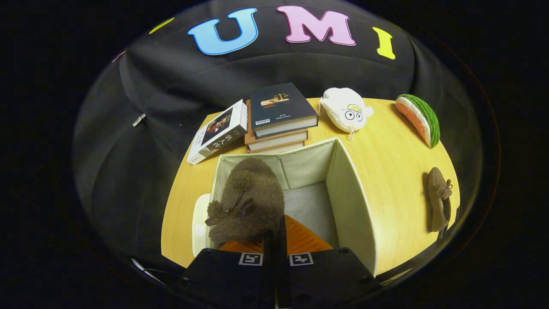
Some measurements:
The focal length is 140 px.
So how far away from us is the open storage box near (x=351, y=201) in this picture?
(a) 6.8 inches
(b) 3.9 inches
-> a
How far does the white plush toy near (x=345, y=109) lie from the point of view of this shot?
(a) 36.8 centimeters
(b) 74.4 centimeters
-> a
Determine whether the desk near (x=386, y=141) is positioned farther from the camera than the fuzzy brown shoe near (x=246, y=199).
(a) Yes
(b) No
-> a
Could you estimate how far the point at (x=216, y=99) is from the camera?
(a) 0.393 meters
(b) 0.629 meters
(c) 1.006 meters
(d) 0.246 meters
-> b
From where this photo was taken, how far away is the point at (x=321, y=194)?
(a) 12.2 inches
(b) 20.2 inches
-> a
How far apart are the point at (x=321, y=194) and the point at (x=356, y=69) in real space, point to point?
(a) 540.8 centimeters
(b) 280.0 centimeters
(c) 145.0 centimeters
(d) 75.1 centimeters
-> d
